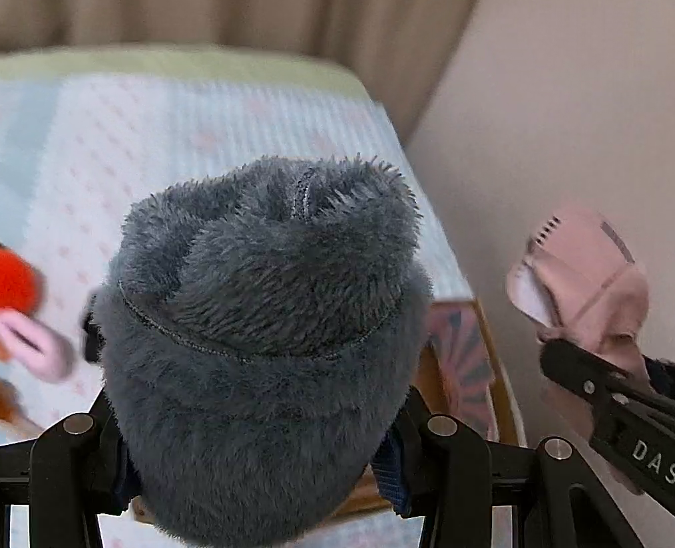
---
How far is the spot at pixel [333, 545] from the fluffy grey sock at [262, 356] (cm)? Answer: 35.7 cm
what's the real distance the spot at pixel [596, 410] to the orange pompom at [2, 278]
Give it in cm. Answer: 46.8 cm
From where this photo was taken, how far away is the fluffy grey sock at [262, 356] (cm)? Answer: 6.1 cm
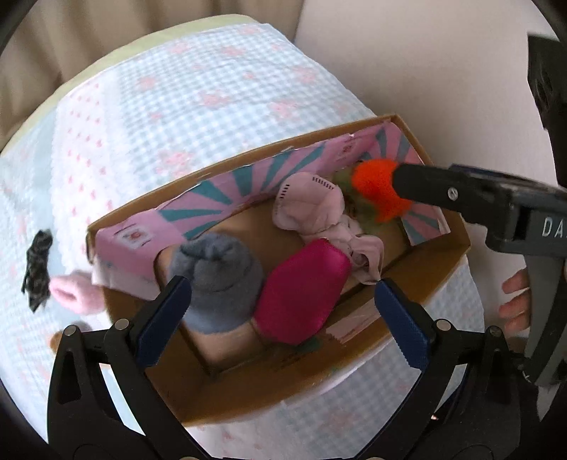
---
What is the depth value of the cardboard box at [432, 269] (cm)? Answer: 17.0 cm
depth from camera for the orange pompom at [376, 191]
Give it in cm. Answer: 19.1 cm
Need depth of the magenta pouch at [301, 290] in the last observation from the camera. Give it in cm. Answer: 15.9 cm
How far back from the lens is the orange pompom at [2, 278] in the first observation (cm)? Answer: 29.9 cm
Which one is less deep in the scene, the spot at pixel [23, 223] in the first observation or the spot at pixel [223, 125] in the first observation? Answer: the spot at pixel [23, 223] in the first observation
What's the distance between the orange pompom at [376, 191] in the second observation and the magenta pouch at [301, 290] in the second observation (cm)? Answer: 11.2 cm
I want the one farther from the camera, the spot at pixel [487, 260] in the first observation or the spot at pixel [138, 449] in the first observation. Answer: the spot at pixel [487, 260] in the first observation
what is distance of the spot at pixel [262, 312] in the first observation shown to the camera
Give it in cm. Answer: 6.0 cm
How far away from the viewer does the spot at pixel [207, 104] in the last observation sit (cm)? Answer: 26.2 cm
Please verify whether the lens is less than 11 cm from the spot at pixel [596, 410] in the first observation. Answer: no
